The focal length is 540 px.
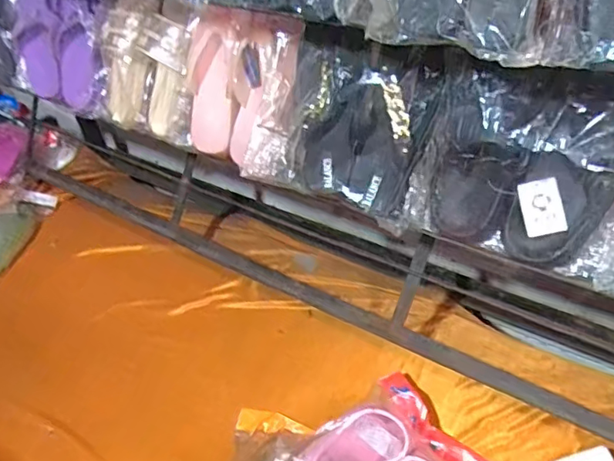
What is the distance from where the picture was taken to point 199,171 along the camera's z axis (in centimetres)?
138.4

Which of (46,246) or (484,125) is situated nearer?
(484,125)

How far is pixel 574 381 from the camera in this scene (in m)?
0.87

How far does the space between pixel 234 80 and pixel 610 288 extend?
1.770 ft

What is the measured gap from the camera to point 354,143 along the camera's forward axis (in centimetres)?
69.0

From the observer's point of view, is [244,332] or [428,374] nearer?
[428,374]

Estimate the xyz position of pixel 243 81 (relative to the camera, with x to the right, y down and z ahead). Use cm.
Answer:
(-9.0, -21.0, 76.0)

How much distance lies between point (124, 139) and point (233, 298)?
0.76m

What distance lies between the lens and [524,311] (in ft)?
3.24

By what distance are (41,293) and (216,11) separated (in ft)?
2.63

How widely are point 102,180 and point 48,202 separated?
141 mm

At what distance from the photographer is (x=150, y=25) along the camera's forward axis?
32.56 inches

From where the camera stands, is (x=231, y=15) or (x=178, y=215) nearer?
(x=231, y=15)

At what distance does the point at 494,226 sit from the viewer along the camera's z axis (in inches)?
24.48

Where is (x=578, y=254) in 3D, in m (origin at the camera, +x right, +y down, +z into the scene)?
(0.299, 0.026, 0.593)

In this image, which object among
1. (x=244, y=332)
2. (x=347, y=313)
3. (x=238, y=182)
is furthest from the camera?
(x=238, y=182)

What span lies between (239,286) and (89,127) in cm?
68.2

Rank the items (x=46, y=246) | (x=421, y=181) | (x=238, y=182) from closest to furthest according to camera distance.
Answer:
1. (x=421, y=181)
2. (x=46, y=246)
3. (x=238, y=182)

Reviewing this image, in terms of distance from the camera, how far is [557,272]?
0.61 m

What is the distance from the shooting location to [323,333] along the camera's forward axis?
0.98 meters

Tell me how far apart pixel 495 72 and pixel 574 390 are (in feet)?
1.86

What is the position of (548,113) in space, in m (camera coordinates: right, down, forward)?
(0.239, -0.115, 0.530)

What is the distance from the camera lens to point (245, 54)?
0.74 meters
